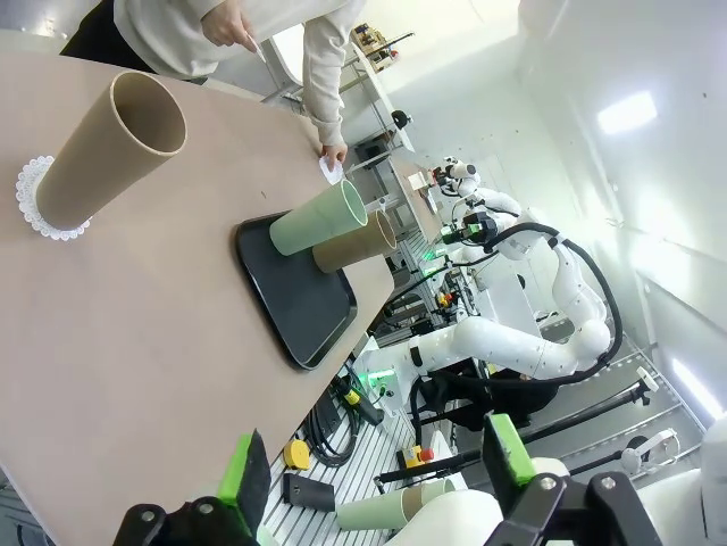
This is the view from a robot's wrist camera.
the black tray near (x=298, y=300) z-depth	0.712 m
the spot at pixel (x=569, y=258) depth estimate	1.093 m
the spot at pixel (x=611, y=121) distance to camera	3.028 m
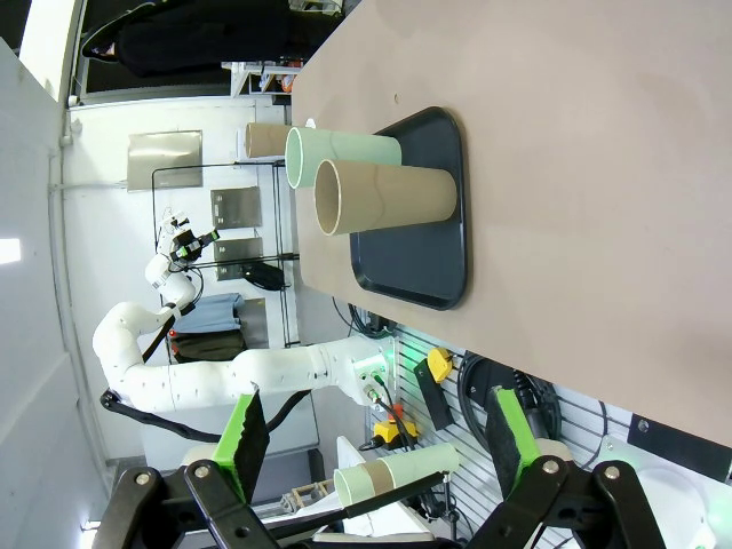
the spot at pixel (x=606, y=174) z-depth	0.303 m
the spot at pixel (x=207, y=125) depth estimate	3.891 m
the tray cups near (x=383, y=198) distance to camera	0.442 m
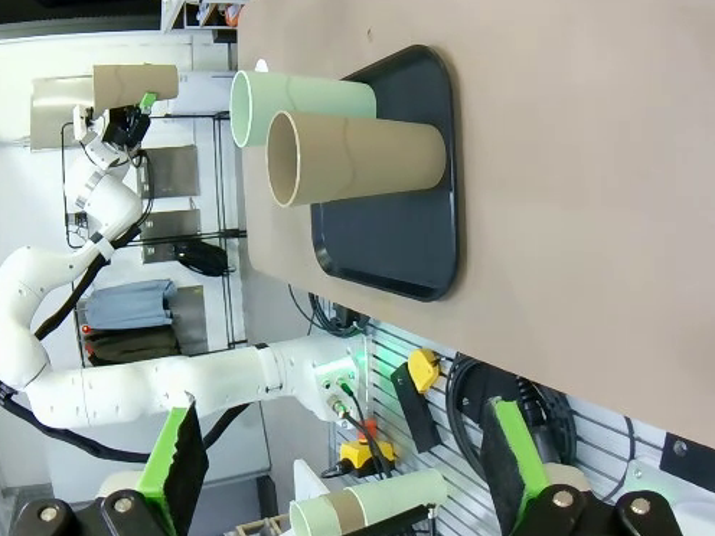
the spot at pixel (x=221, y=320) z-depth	4.372 m
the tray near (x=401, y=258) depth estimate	0.591 m
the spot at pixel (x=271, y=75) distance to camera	0.539 m
